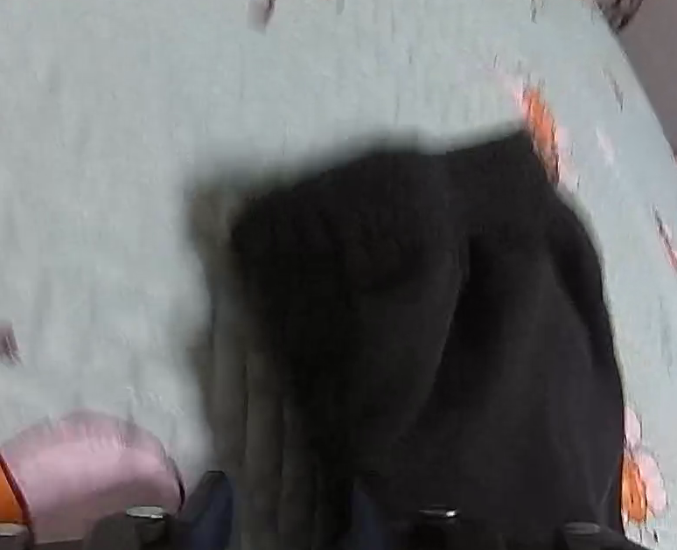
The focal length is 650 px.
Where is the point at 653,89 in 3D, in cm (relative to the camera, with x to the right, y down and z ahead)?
(114.9, -68.9, 209.9)

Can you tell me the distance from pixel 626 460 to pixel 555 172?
252 mm

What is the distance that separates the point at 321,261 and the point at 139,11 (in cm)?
12.3

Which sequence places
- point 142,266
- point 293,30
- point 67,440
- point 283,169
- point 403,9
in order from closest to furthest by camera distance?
point 67,440 → point 142,266 → point 283,169 → point 293,30 → point 403,9

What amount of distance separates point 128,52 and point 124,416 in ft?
0.422

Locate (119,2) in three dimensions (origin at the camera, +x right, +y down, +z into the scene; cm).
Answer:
(-8.0, -10.4, 21.8)

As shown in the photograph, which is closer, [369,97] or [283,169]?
[283,169]

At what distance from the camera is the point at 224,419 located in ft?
0.623

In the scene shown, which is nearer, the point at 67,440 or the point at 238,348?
the point at 67,440

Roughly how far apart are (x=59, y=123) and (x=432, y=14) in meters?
0.354

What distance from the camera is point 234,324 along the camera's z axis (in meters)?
0.207

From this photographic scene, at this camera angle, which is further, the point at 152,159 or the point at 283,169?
the point at 283,169

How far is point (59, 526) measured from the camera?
138 mm

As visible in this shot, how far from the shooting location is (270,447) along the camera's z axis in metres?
0.198

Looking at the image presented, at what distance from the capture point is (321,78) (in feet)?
0.999

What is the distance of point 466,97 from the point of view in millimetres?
443

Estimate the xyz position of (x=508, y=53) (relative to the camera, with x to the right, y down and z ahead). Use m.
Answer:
(0.161, -0.209, 0.572)

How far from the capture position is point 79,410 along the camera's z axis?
6.09 inches

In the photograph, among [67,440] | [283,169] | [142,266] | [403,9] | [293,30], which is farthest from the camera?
[403,9]

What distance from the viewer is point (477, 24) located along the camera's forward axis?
53.4cm

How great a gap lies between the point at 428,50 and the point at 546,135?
196mm

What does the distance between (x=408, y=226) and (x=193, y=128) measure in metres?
0.088

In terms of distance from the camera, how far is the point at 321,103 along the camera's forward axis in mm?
296
